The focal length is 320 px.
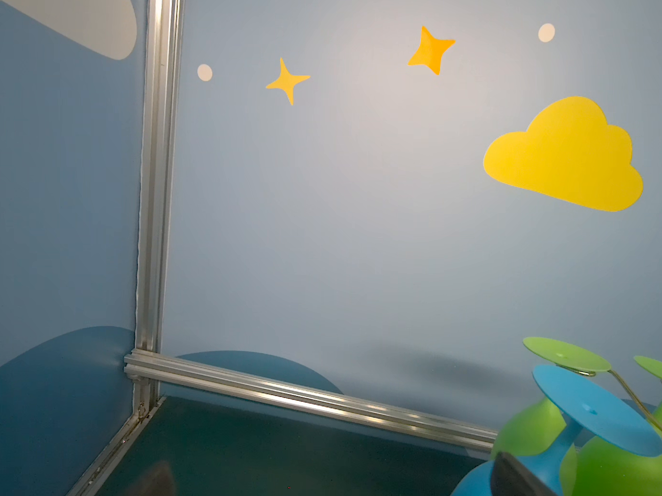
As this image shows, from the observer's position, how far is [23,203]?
0.321m

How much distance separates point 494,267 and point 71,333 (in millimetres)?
618

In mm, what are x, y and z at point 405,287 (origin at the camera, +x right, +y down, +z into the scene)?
(126, 66, 545)

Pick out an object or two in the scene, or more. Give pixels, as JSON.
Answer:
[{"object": "green plastic wine glasses", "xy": [619, 475]}]

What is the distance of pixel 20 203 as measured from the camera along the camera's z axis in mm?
317

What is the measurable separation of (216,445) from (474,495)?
42.1cm

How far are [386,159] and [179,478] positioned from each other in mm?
527

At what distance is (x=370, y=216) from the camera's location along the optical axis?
52.2 centimetres

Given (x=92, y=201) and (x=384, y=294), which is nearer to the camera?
(x=92, y=201)

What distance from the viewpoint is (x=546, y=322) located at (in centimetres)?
55.7

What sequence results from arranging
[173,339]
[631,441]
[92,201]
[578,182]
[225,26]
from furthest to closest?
[173,339], [578,182], [225,26], [92,201], [631,441]

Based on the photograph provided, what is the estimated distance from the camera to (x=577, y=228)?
523 millimetres

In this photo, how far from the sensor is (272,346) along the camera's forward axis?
56.9 centimetres

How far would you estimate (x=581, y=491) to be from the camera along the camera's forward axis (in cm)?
30.4

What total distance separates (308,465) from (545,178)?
56.1 cm

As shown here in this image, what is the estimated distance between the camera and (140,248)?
507 mm

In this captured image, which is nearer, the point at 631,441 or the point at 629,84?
the point at 631,441

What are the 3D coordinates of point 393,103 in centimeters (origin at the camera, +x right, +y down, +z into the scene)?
(9.0, -18.9, 49.1)
